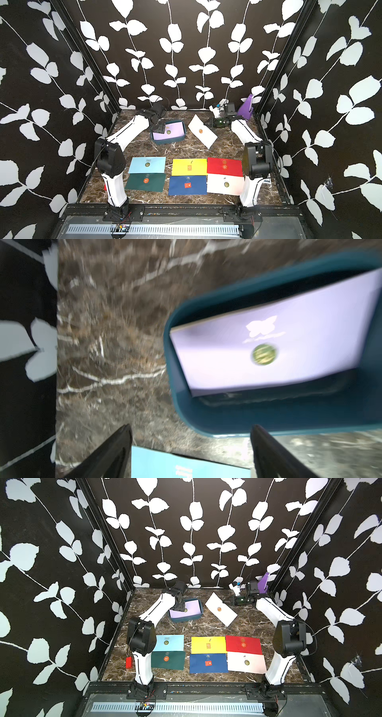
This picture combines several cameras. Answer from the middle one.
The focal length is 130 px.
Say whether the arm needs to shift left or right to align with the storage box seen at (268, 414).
right
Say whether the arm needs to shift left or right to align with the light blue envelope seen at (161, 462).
left
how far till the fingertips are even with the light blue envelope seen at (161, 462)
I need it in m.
around 0.077m
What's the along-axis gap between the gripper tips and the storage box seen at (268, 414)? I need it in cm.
around 6.4cm
